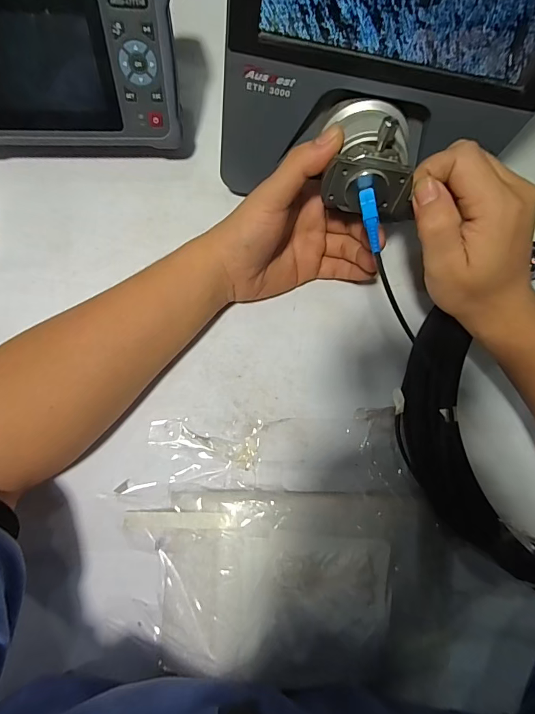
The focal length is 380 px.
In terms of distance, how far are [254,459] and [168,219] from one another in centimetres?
22.2

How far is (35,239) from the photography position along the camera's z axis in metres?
0.315

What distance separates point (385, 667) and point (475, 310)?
0.291 meters

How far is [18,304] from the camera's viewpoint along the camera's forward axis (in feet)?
1.037

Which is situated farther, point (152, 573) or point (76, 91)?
point (152, 573)

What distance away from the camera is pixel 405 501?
320 millimetres

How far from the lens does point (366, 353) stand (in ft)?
1.141

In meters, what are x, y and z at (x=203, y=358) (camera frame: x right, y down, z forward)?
(-0.055, 0.001, 0.328)

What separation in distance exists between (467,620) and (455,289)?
0.296 metres

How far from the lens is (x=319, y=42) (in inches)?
8.59

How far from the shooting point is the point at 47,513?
0.304 m

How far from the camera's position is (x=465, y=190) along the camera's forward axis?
0.764 feet

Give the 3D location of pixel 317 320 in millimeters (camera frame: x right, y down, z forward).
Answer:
(45, -33, 344)

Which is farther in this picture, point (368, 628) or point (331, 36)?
point (368, 628)

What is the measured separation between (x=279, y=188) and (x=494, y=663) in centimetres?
43.3

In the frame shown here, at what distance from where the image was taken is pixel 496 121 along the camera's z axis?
267 mm

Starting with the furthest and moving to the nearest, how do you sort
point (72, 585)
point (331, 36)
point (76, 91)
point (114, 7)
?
point (72, 585) > point (76, 91) > point (114, 7) > point (331, 36)

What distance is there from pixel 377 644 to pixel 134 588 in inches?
7.83

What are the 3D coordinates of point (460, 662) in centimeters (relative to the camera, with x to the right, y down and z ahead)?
(16.7, 26.5, 33.1)

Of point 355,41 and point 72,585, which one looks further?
point 72,585

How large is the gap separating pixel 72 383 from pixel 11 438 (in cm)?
4.7

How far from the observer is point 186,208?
1.107ft

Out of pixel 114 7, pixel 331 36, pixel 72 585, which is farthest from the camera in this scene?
pixel 72 585
